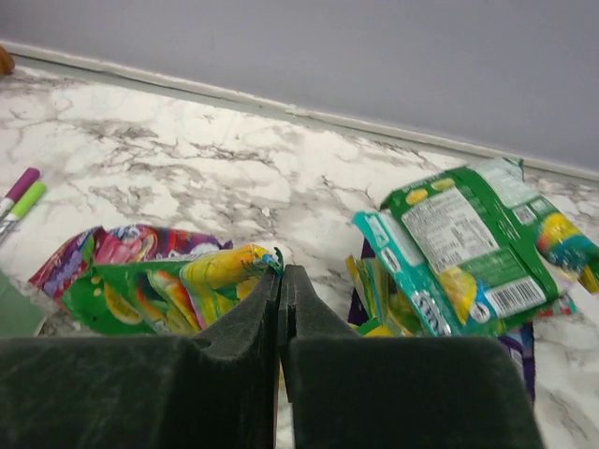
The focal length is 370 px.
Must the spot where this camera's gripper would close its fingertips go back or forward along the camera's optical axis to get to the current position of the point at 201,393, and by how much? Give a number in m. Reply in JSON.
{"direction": "back", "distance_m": 0.115}

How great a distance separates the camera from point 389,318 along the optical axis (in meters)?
0.294

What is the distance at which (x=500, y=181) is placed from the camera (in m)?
0.288

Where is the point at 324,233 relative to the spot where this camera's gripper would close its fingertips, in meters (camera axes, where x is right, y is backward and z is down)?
(0.031, -0.243, -0.011)

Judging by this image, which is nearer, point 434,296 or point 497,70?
point 434,296

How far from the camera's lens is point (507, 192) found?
0.281 m

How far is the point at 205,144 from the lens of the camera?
44.4 centimetres

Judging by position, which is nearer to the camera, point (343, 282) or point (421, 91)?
point (343, 282)

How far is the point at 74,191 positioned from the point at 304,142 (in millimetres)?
265

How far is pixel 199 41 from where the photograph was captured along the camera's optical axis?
0.455m

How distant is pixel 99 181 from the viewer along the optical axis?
40.1 cm

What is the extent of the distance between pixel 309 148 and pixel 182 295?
0.322 meters

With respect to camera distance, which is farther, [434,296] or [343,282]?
[343,282]

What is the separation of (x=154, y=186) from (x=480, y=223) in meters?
0.325

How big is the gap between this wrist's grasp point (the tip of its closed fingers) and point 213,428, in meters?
0.111

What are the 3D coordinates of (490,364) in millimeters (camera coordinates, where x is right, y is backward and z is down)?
(17, -33, 13)

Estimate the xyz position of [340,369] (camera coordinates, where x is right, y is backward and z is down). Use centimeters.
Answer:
(0.3, -3.3, 1.3)

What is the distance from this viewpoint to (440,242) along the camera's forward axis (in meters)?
0.268

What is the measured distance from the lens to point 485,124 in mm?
475

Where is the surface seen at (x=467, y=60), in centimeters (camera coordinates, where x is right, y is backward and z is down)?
(18.6, -40.9, -18.6)

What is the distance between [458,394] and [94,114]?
0.524 metres

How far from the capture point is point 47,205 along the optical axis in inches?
14.90

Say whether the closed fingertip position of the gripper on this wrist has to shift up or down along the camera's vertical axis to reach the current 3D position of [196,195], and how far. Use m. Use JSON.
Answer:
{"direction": "up", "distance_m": 0.051}

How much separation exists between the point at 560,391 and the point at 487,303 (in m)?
0.174

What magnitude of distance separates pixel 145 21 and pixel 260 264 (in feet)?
1.450

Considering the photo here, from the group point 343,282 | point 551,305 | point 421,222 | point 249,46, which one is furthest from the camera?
point 249,46

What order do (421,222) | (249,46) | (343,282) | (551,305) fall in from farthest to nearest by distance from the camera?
(249,46) → (343,282) → (421,222) → (551,305)
